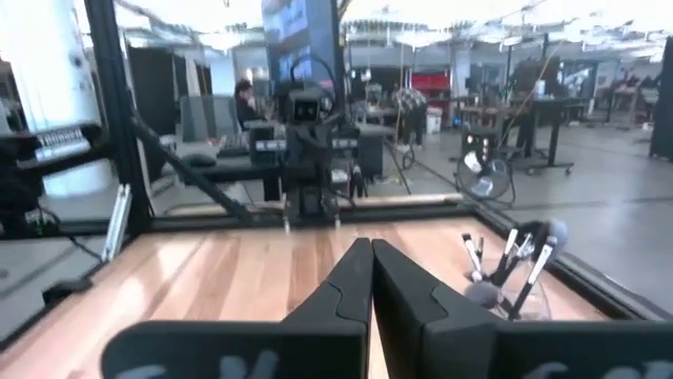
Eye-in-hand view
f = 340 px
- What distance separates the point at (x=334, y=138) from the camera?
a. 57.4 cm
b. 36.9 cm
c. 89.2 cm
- a. 57.4 cm
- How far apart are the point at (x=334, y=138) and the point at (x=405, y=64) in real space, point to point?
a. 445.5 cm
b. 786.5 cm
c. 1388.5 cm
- a. 445.5 cm
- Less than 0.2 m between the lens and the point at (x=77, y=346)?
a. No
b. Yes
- a. No
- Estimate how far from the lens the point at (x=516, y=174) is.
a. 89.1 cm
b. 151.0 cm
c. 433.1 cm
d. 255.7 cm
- c. 433.1 cm
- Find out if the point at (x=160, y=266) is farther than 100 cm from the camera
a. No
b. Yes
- a. No
